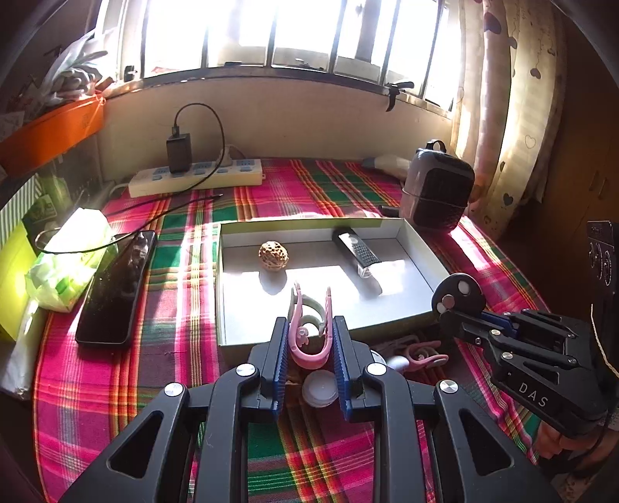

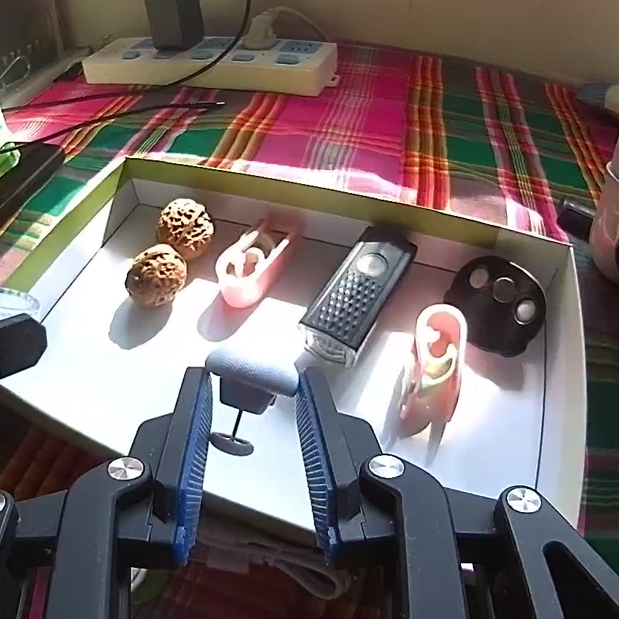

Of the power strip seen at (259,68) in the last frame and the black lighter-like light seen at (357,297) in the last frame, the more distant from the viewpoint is the power strip.
